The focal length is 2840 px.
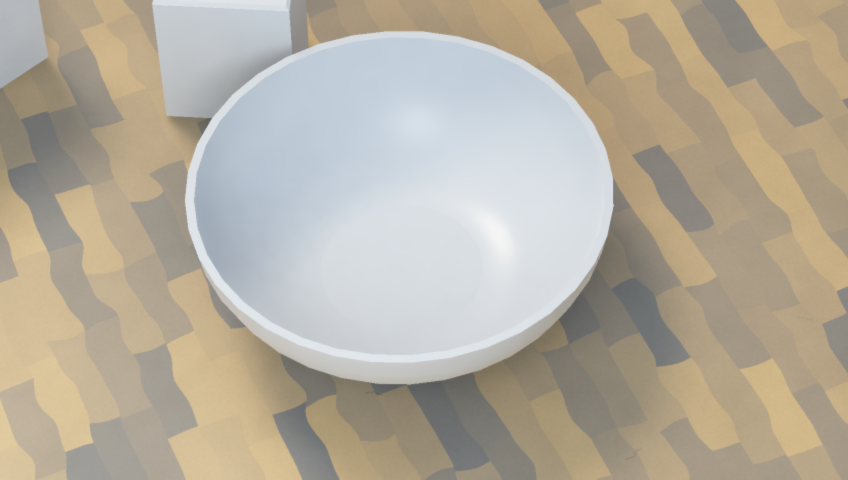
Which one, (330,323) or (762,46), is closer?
(330,323)

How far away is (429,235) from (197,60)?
105 millimetres

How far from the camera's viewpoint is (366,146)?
39.99 inches

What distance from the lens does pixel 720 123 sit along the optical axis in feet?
3.401

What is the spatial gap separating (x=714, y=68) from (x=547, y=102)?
0.300ft

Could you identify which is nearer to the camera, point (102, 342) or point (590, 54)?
point (102, 342)

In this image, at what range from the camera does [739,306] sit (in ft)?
3.231

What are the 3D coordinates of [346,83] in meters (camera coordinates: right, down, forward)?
(-0.028, -0.056, 1.009)

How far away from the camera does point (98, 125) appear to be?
1040 millimetres

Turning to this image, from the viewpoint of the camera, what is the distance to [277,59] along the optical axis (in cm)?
101.1

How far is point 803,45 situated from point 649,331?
5.78 inches

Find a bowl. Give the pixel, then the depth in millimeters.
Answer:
(399, 205), 1009 millimeters

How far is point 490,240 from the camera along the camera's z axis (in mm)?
998

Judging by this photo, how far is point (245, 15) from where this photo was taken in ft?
3.263

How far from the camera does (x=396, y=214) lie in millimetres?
1007

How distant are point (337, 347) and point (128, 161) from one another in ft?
0.389

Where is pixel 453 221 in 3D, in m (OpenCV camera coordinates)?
(0.010, -0.007, 1.005)
